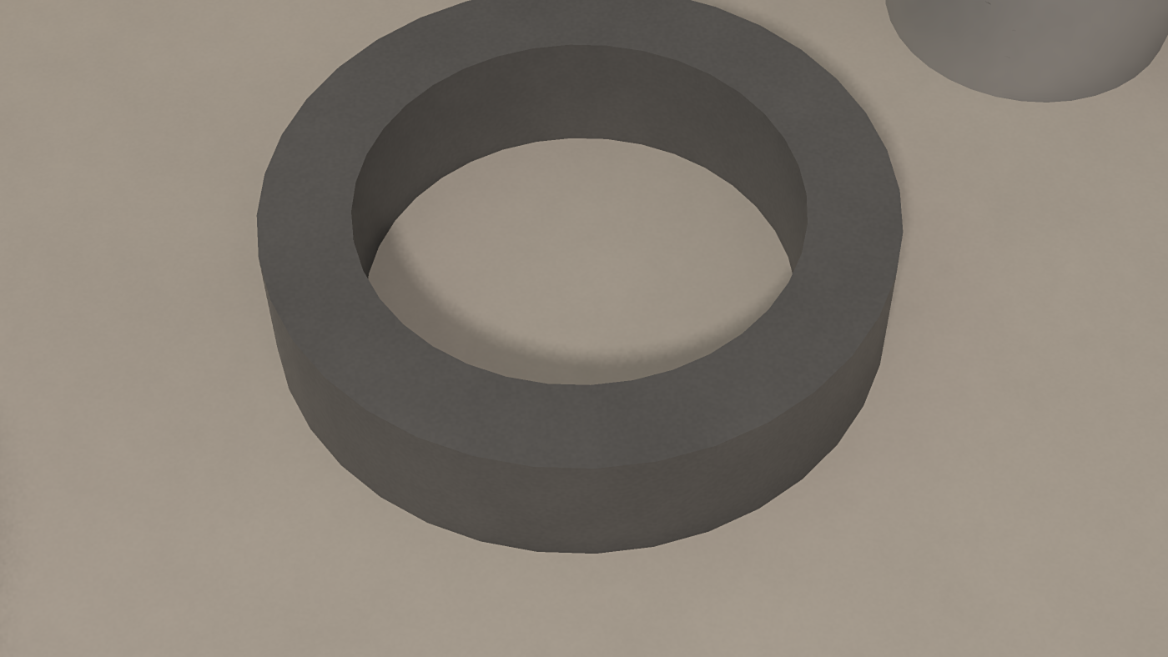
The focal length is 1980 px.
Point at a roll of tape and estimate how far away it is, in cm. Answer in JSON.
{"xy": [580, 437], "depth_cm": 30.1}
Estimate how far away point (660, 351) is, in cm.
34.1
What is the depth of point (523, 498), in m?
0.305
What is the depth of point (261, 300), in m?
0.349
